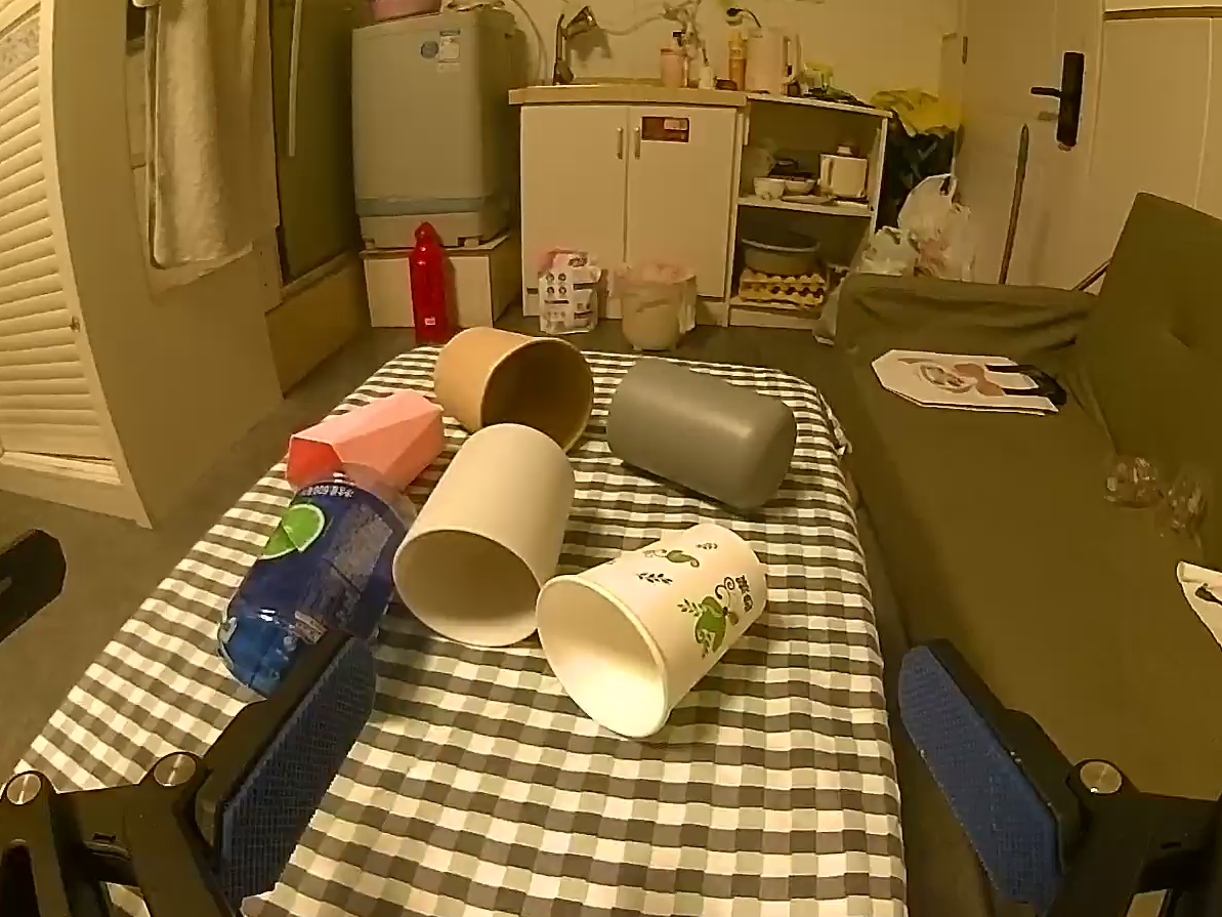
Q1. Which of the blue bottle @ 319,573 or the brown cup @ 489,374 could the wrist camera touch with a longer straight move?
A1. The brown cup

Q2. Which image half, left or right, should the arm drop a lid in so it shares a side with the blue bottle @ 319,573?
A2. Left

